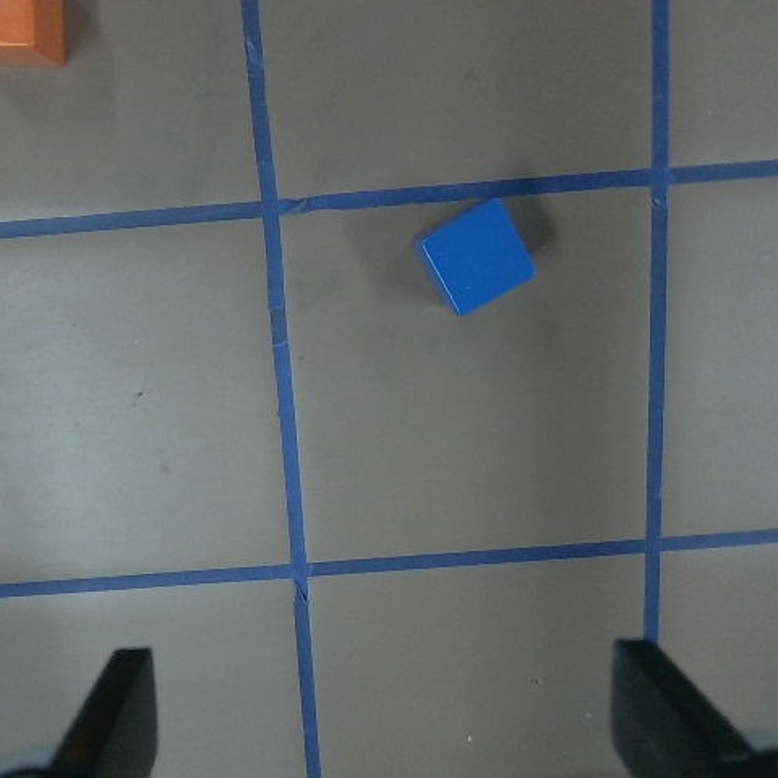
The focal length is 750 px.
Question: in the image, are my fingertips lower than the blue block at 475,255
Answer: Yes.

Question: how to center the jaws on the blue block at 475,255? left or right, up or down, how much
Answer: 7.2 centimeters to the right, 10.3 centimeters up.

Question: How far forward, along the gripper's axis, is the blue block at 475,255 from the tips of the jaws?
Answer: 27.2 centimeters.

